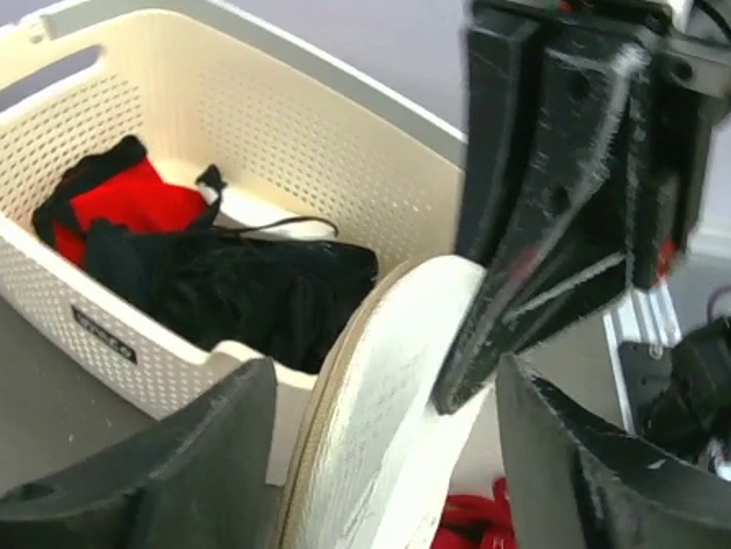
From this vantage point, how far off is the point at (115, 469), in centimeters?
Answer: 8.3 cm
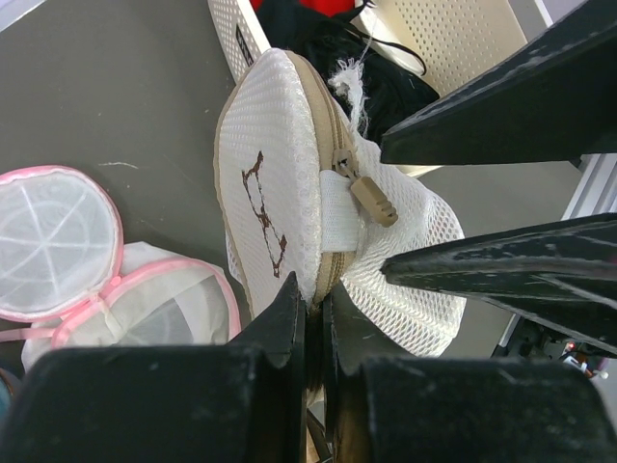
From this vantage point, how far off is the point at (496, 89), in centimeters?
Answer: 9.2 cm
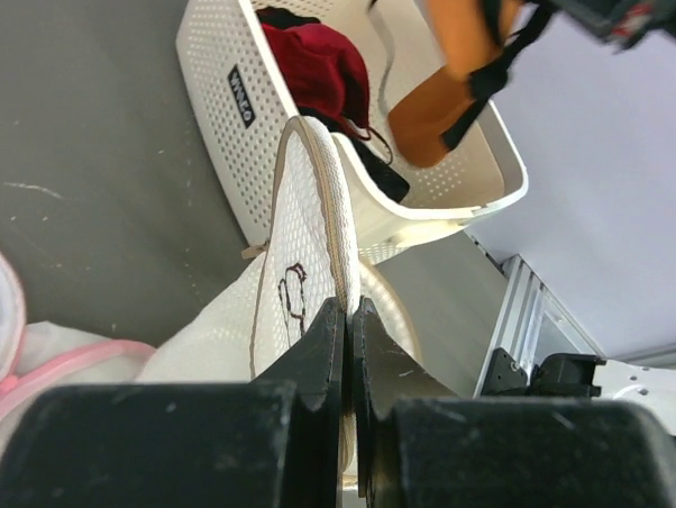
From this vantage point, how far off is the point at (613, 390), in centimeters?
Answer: 45.2 cm
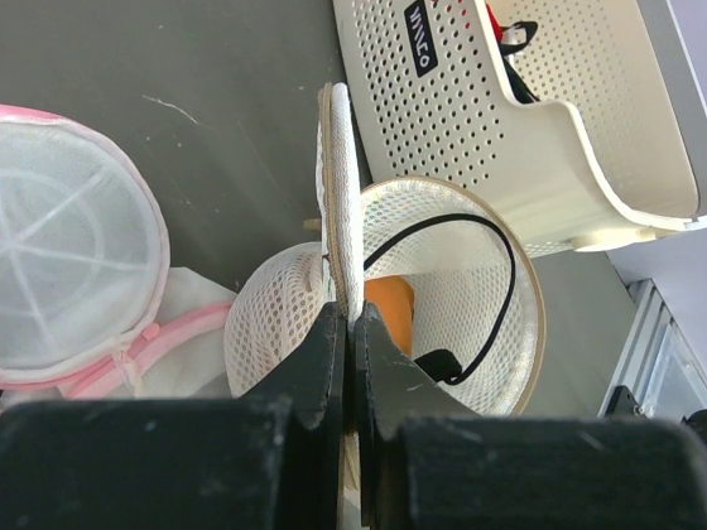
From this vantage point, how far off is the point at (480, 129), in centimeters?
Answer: 33.5 cm
